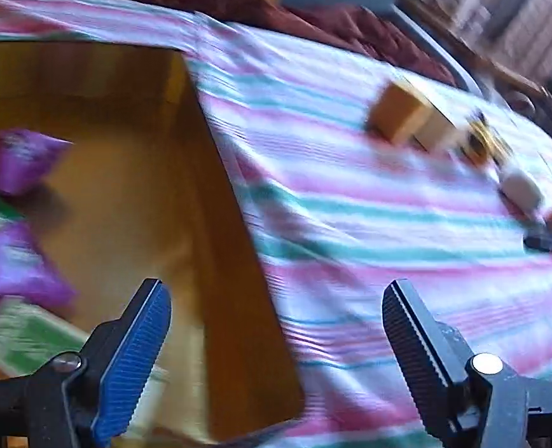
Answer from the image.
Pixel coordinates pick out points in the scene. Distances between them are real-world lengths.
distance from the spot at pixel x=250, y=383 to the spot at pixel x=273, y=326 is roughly 48 millimetres
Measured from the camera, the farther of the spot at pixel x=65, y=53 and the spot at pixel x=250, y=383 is the spot at pixel x=65, y=53.
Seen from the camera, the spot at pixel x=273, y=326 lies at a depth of 154 millimetres.
